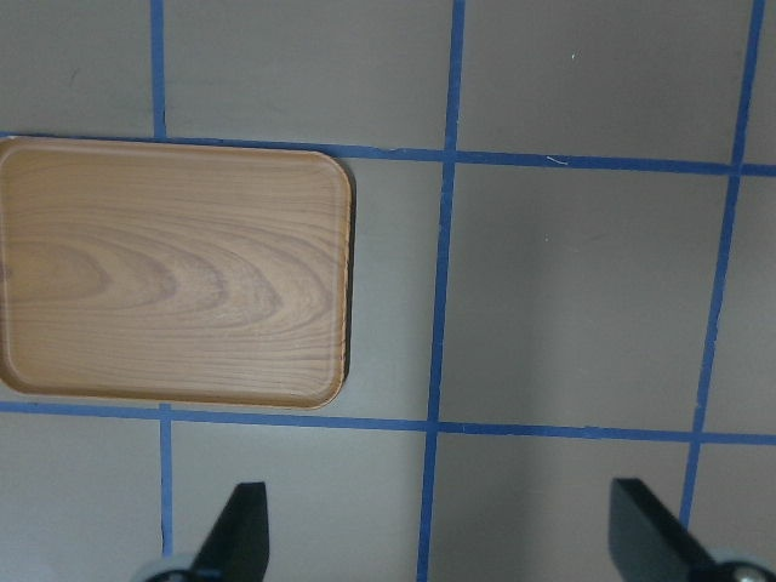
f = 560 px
Right now, the tray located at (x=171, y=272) is 39.6 cm from the gripper tips.
